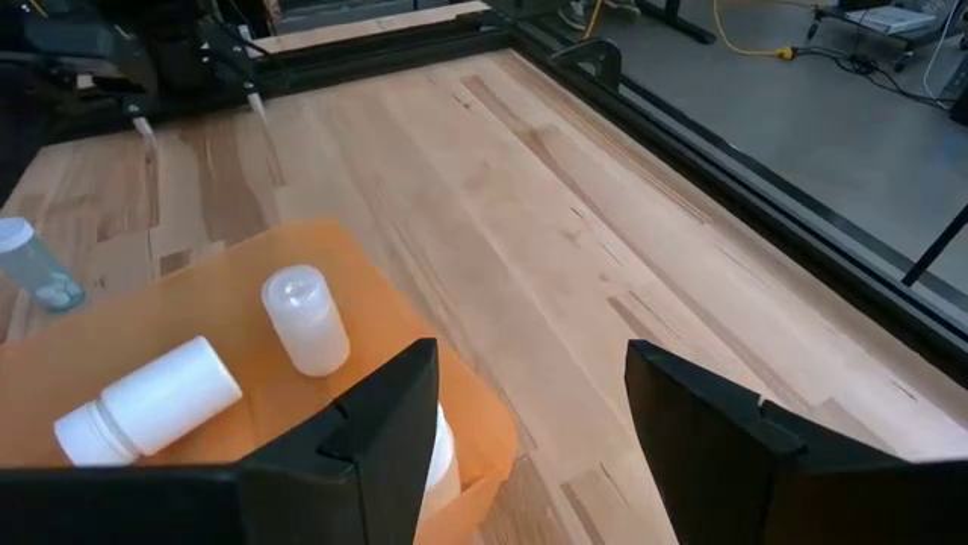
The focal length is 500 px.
Q1. Distance the end effector must still advance to draw level with the white cap at (15, 226) (cm)?
A1. 18.5

Q2. How far do I need to slide sideways to line up with the white cap at (15, 226) (cm)?
A2. left 29.4

Q3. Identify whether the bottle at (35, 271) is left or right of the gripper in the image.
A3. left

